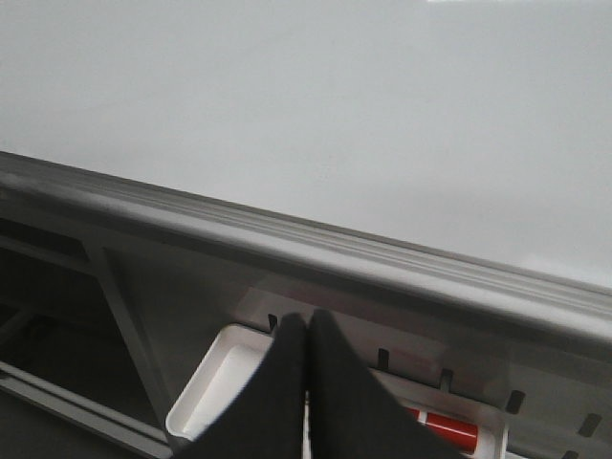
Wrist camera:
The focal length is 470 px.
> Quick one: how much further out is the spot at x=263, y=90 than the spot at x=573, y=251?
~5 centimeters
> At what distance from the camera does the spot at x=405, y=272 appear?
~20 centimeters
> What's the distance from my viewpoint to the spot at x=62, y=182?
~25 centimeters
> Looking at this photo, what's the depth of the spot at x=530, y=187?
~19 centimeters
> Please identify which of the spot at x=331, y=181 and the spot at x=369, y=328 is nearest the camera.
The spot at x=331, y=181
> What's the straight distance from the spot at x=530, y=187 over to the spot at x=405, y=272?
~6 centimeters
